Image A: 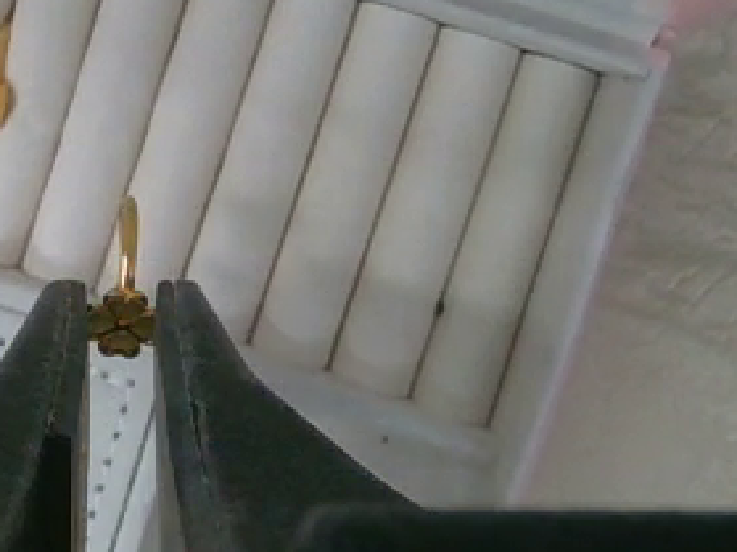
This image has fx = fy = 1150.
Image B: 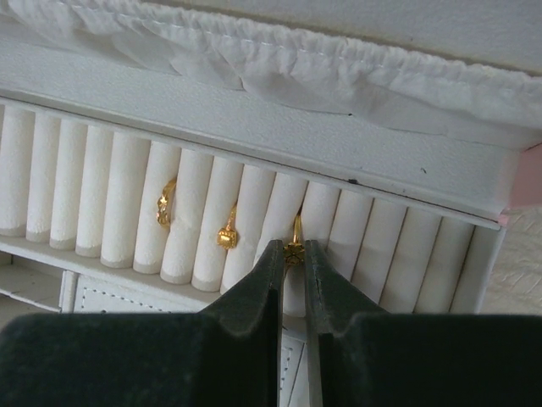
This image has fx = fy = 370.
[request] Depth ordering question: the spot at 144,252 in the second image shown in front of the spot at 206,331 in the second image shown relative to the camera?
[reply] No.
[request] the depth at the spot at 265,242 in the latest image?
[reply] The depth is 15.0cm.
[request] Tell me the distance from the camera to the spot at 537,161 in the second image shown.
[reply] I'd estimate 10.3cm.
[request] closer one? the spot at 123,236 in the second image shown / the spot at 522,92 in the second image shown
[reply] Pretty sure it's the spot at 522,92 in the second image shown.
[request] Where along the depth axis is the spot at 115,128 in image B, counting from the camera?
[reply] The spot at 115,128 in image B sits about 14.9cm away.
